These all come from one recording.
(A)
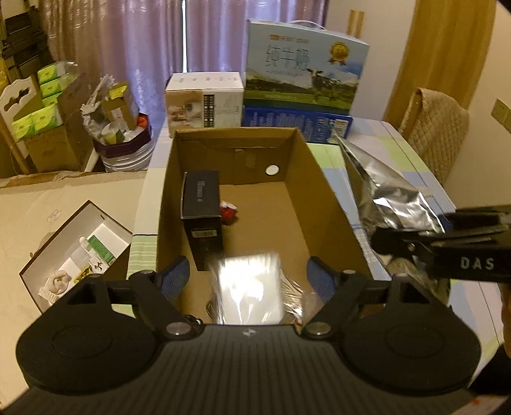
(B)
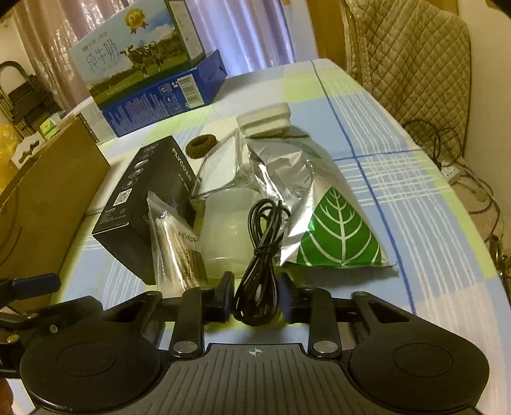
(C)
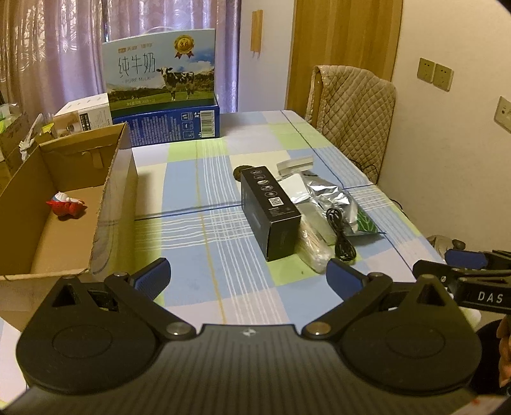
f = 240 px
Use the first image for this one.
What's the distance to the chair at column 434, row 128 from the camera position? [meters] 0.712 m
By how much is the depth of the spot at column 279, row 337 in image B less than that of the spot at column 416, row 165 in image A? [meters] 0.451 m
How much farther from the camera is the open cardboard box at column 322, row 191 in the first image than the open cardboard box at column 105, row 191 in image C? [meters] 0.089 m
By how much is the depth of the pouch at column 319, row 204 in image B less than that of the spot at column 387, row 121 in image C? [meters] 0.713 m
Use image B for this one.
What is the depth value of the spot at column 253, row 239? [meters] 0.168 m
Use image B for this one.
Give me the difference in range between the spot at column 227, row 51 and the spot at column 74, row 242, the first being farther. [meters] 0.870 m
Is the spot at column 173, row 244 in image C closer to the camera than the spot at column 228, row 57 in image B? Yep
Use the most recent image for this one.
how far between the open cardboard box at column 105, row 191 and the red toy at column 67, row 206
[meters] 0.208 m
